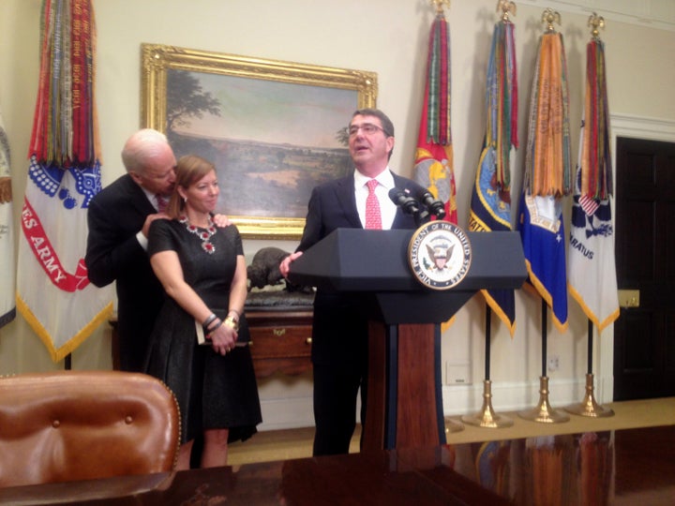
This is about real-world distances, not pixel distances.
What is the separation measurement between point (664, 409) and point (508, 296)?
1.50 meters

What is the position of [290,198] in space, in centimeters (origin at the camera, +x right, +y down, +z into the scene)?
(-29, -34, 341)

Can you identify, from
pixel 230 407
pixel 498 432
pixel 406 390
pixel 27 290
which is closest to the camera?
pixel 406 390

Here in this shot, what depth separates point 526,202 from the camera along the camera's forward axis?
3623mm

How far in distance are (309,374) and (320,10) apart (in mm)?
2284

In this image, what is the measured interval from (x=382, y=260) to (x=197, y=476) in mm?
605

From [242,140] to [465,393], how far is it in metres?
2.25

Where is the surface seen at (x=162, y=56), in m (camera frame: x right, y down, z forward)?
(-0.99, -1.12, 3.14)

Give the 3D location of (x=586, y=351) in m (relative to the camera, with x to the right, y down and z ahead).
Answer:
(1.86, 0.74, 4.12)

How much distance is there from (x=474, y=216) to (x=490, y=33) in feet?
4.46

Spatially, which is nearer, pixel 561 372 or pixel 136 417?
pixel 136 417

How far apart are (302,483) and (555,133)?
11.3 ft

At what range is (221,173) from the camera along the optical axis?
3.29 meters

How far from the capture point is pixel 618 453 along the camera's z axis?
0.75 m

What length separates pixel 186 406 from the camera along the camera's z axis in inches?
69.2

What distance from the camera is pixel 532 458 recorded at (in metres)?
0.71

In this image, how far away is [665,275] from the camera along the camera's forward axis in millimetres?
4293

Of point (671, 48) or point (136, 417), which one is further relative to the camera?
point (671, 48)

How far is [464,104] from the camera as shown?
12.5ft

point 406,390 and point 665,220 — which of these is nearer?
point 406,390

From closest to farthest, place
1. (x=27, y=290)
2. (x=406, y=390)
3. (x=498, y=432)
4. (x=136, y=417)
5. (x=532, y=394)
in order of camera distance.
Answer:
(x=136, y=417)
(x=406, y=390)
(x=27, y=290)
(x=498, y=432)
(x=532, y=394)

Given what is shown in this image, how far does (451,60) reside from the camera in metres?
3.77

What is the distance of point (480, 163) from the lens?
3543 millimetres
